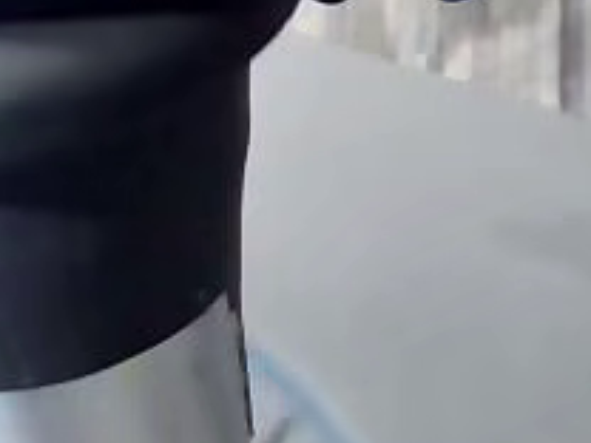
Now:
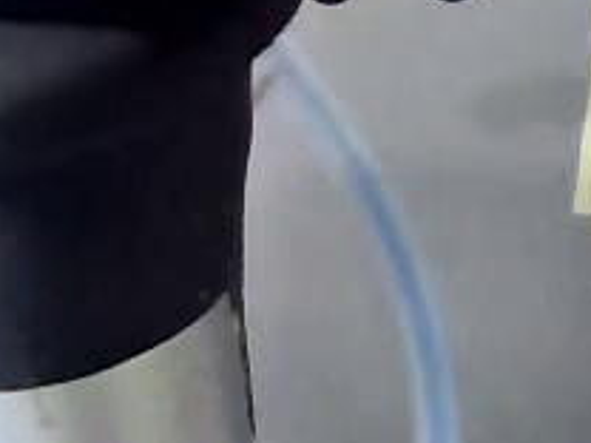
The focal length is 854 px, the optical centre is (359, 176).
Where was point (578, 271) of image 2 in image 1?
out of view
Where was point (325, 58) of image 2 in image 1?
[352, 395]
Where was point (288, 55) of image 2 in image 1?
[311, 395]
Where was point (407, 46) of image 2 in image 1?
[442, 376]
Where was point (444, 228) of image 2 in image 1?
out of view
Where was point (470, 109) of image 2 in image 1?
[520, 441]
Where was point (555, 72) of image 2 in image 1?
out of view
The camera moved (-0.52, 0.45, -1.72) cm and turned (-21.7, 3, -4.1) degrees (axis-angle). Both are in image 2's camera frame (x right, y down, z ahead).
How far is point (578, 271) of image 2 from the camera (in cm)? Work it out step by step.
Same point in image 1: out of view, so can't triangulate
Depth by eye: about 34.3 cm
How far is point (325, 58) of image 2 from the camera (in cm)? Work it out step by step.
Same point in image 1: (352, 395)
Lens distortion: small
Corrected for the turn = (352, 395) rotated by (21.7, -3, 4.1) degrees = (304, 64)
Parallax in x = 304 - 325 = -21 px
Pixels from centre = 304 - 359 = -55 px
Depth = (focal length * move right - pixels from centre * move ahead) / parallax = (854 * (-0.52) - (-55) * (-1.72)) / (-21) = (-444.08 - 94.6) / (-21) = -538.68 / (-21) = 25.7 cm
